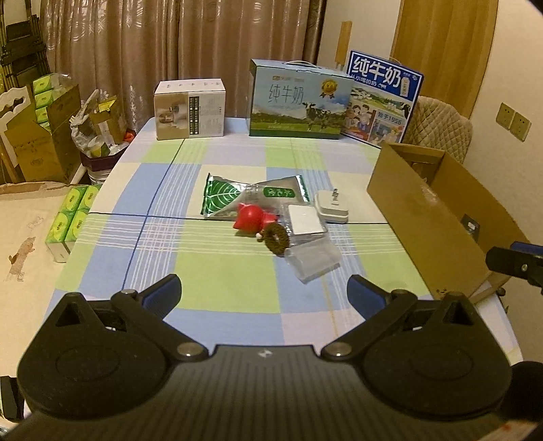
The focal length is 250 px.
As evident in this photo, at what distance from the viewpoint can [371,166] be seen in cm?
63.3

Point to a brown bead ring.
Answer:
(277, 241)

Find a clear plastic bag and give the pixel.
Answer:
(312, 263)

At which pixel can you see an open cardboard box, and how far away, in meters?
(424, 217), 0.365 meters

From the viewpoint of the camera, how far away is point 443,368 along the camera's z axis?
0.044 meters

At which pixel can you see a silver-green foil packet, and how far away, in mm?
[237, 196], 426 mm

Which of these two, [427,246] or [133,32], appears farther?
[133,32]

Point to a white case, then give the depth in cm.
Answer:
(331, 207), 44.4 cm

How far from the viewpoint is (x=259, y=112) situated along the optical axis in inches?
24.52

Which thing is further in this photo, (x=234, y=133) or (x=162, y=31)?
(x=162, y=31)

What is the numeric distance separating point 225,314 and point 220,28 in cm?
146.9

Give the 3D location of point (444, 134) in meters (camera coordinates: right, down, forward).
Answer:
(0.694, -0.322, 0.776)

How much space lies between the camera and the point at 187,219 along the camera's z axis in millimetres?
419

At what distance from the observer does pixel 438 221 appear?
1.086 ft

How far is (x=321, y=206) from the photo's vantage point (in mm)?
444

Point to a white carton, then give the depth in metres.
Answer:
[190,110], 0.571 metres

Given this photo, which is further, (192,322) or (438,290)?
(438,290)

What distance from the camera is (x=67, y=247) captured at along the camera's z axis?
1.786 ft

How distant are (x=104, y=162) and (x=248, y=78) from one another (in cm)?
96.1

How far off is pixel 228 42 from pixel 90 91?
36.09 inches

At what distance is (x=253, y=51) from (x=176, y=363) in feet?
5.198

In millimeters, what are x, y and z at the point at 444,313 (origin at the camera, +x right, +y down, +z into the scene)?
(62, 34, 68)

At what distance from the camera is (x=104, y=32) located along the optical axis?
3.136ft
